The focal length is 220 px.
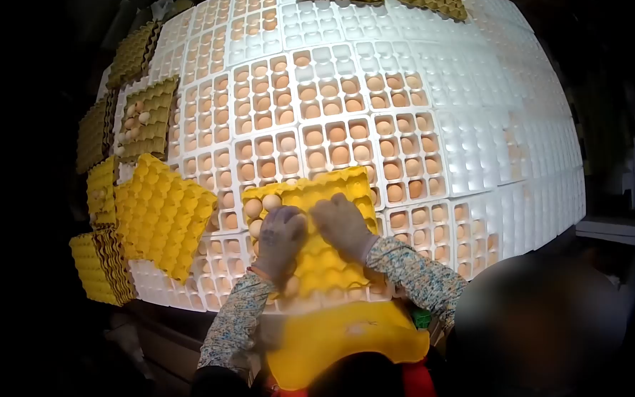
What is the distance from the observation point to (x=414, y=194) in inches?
22.25

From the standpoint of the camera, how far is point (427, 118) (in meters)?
0.52

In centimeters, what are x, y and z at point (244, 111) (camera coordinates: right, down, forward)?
(-21.0, -24.5, 56.7)

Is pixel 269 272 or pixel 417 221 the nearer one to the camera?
pixel 269 272

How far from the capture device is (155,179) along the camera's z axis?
49.7 cm

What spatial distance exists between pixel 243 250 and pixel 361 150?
40.6 cm

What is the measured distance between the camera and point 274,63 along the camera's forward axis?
0.56 metres

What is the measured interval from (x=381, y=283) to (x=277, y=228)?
0.33m

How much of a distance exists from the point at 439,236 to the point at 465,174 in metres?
0.19

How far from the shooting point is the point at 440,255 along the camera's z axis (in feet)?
1.78

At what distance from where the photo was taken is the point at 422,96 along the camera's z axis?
20.79 inches

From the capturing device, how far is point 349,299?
0.54 m

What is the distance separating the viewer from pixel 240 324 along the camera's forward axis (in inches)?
13.70

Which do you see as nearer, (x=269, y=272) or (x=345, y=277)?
(x=269, y=272)

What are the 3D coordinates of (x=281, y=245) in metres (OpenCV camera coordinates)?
(-0.069, 0.090, 0.415)

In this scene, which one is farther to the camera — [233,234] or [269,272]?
[233,234]

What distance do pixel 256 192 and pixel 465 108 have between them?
0.63 m

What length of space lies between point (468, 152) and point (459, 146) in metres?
0.04

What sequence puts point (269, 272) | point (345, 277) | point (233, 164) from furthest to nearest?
point (233, 164) > point (345, 277) > point (269, 272)

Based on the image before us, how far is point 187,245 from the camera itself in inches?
20.68

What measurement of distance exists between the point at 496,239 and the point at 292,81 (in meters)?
0.75

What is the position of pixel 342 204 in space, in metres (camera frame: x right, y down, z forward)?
(0.050, 0.012, 0.432)

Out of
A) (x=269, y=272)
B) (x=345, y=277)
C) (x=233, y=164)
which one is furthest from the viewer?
(x=233, y=164)
